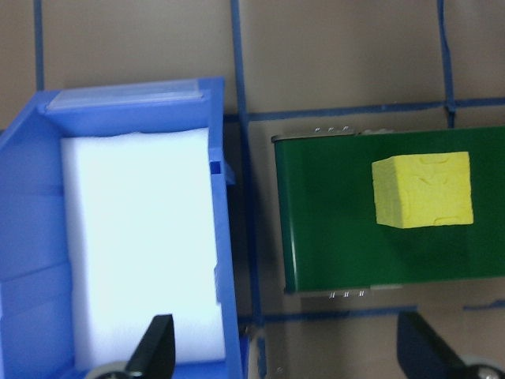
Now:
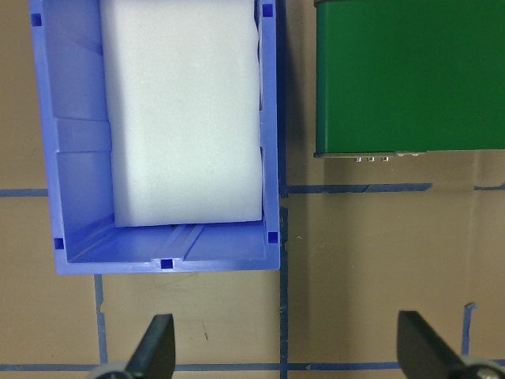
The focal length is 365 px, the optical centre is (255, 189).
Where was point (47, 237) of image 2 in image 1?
hidden
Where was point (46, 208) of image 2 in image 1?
hidden
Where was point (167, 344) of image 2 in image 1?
on the gripper
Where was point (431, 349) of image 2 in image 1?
on the gripper
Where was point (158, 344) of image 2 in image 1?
on the gripper
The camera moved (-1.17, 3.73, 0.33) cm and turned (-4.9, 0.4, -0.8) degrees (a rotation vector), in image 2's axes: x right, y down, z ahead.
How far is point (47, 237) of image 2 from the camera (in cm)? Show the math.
Match in image 1: hidden, so can't triangulate
Depth ≈ 47.3 cm
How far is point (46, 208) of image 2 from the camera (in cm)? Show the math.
Match in image 1: hidden, so can't triangulate
Depth ≈ 46.7 cm
